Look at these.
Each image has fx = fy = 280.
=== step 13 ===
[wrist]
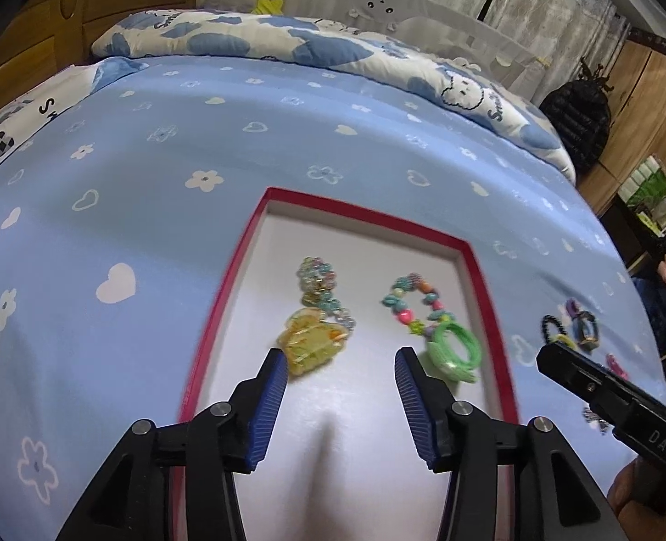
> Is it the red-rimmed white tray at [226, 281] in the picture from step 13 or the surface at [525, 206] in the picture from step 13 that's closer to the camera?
The red-rimmed white tray at [226, 281] in the picture from step 13.
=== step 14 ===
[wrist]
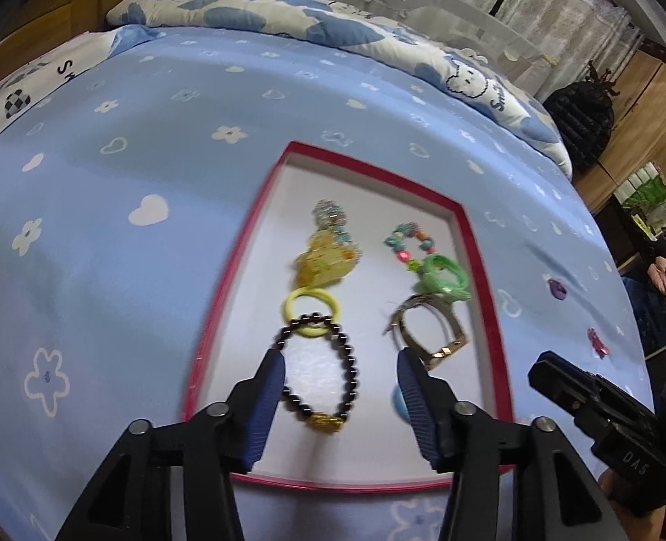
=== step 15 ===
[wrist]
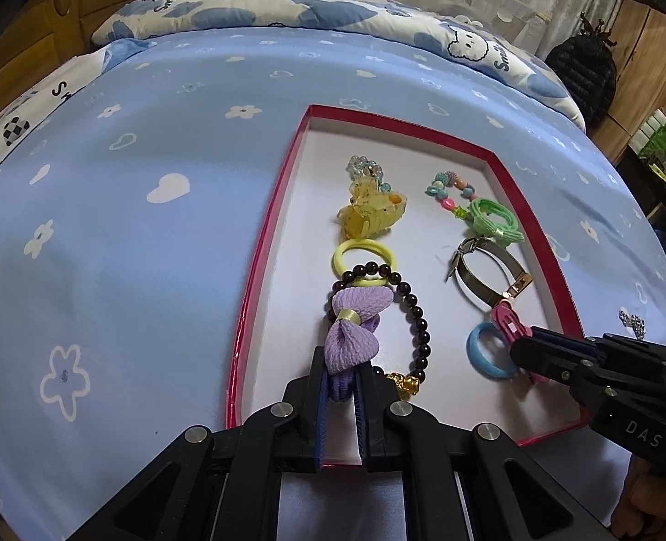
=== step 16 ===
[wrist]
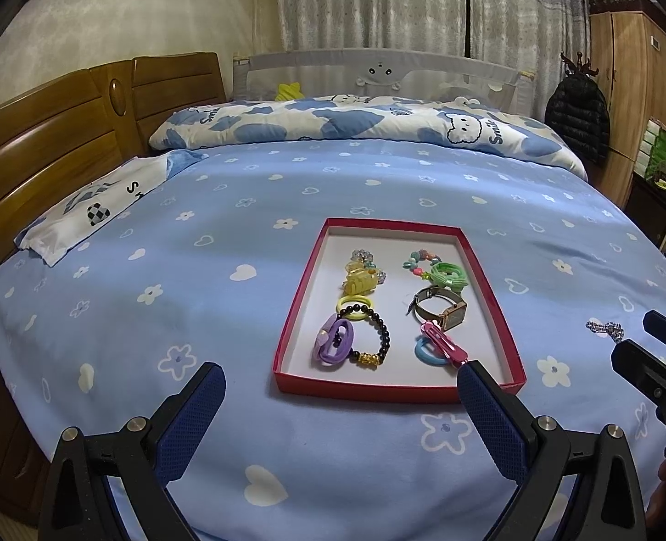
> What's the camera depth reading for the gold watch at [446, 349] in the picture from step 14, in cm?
Approx. 18.4 centimeters.
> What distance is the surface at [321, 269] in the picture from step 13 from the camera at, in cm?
Approx. 22.8 centimeters.
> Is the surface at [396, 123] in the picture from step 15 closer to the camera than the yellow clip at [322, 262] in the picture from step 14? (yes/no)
No.
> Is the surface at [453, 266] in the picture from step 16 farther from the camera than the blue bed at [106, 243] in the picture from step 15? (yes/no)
Yes.
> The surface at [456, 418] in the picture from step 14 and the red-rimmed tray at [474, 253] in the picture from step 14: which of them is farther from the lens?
The red-rimmed tray at [474, 253] in the picture from step 14.
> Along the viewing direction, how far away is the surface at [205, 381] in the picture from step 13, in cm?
Approx. 14.7 centimeters.
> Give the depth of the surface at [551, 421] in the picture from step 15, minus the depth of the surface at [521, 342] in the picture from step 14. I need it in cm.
-12.3 centimeters.
